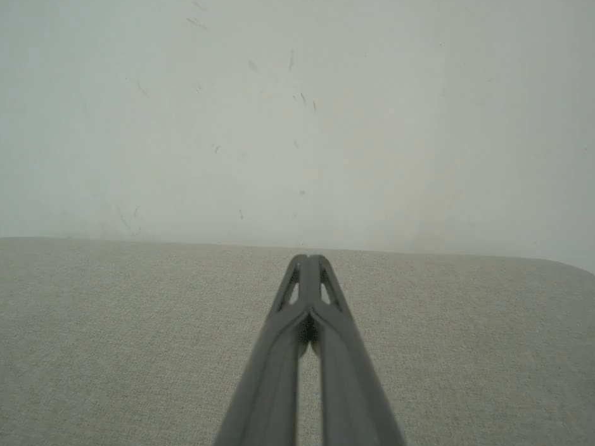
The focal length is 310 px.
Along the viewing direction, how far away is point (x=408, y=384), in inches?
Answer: It's about 9.3 in away.
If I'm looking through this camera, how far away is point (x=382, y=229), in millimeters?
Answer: It's about 540 mm away.
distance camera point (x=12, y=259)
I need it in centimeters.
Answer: 42.8 cm, roughly.
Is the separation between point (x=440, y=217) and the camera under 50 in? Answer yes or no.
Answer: Yes.
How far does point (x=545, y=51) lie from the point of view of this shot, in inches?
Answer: About 15.1 in.
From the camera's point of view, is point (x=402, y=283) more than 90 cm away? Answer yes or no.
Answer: No.
